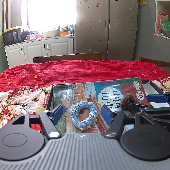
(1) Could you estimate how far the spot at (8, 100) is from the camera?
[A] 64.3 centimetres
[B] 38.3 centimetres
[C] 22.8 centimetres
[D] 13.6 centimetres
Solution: C
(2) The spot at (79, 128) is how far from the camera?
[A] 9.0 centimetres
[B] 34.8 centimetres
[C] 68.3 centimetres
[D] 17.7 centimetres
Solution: D
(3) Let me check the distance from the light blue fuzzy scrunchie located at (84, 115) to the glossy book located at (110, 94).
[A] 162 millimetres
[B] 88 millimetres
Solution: B
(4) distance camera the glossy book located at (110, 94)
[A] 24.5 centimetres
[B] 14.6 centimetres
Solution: A
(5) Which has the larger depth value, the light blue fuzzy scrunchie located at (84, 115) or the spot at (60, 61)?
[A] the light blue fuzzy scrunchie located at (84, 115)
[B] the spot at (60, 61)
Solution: B
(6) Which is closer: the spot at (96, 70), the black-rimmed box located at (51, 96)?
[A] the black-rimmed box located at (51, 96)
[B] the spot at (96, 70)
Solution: A
